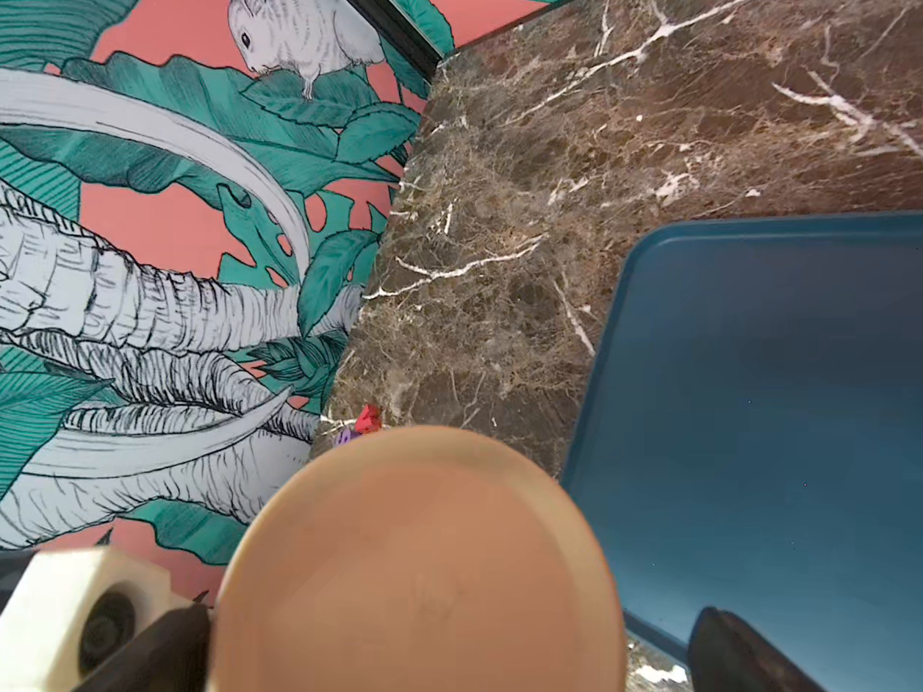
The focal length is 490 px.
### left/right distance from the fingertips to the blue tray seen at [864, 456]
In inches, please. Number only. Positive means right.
8.8

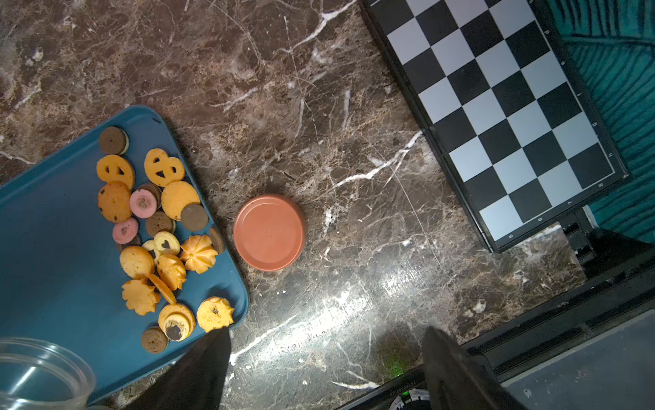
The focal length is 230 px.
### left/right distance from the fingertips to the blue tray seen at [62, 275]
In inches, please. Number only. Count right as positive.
-13.0

